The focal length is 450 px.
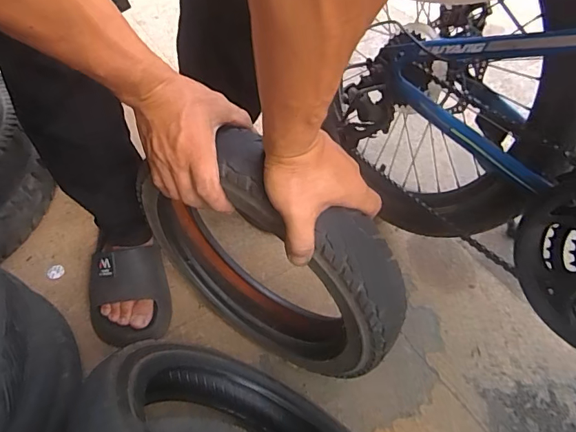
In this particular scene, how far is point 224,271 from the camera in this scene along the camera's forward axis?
672 mm

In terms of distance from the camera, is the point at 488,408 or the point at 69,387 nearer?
the point at 69,387

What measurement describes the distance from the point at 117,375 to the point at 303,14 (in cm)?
32.5

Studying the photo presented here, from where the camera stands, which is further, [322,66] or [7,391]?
[7,391]

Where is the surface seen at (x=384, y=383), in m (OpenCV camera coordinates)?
(0.128, 0.226, 0.644)

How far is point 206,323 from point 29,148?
1.362ft

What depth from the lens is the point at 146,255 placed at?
0.67 metres

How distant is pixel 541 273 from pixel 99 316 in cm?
56.3

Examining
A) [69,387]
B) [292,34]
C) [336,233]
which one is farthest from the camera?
[69,387]

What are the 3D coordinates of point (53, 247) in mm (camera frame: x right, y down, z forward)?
(-388, 51, 708)

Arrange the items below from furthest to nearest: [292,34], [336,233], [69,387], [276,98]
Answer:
1. [69,387]
2. [336,233]
3. [276,98]
4. [292,34]

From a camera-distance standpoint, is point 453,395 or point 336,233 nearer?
point 336,233

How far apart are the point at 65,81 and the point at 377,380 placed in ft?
1.80

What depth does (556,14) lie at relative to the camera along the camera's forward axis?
19.26 inches

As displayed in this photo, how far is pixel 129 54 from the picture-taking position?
0.34m

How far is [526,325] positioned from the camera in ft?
2.35

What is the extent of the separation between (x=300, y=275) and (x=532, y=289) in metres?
0.32

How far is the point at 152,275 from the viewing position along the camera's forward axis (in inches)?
26.11

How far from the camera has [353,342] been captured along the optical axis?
0.46 m

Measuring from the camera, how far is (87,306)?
0.66 m

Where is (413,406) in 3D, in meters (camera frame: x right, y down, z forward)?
(0.161, 0.249, 0.628)

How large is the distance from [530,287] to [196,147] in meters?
0.39

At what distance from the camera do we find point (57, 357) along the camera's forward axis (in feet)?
1.78
